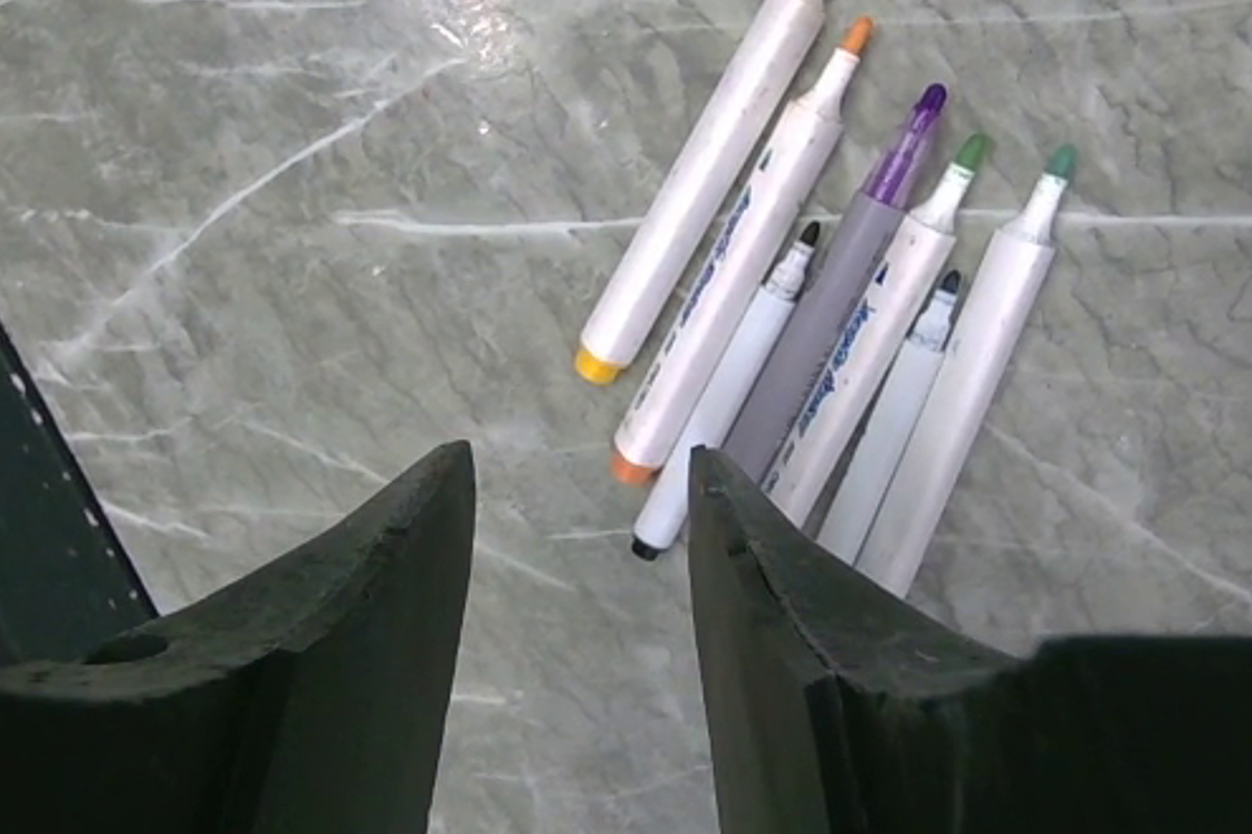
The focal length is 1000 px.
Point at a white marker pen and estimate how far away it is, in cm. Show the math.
Position in the image: (780, 36)
Edges: (693, 127), (748, 158)
Span in pixels = √((748 - 693)² + (158 - 127)²) = 63 px
Physical span ≈ 1.3 cm
Distance = focal length · physical span / span in pixels = 1000 · 1.3 / 63 = 20.6 cm
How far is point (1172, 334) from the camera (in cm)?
20.8
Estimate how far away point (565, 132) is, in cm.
22.2
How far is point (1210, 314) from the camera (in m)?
0.205
